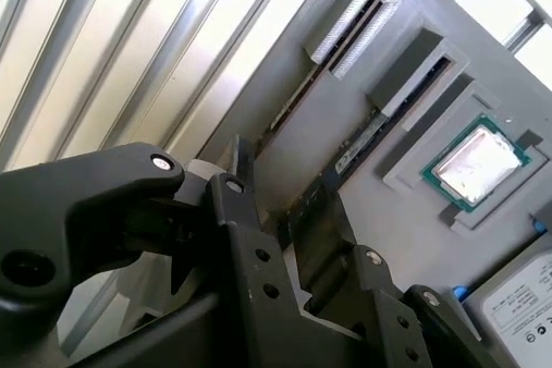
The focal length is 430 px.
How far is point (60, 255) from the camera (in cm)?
6.7
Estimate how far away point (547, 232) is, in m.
0.226
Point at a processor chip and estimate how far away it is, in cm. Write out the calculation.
Position in the image: (481, 158)
Endpoints: (445, 194), (505, 137)
Apparent size = sqrt((505 - 445)^2 + (194 - 137)^2) = 83 px
True size ≈ 3.6 cm
Depth = focal length * true size / apparent size = 430 * 3.6 / 83 = 18.7 cm
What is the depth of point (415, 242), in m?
0.230
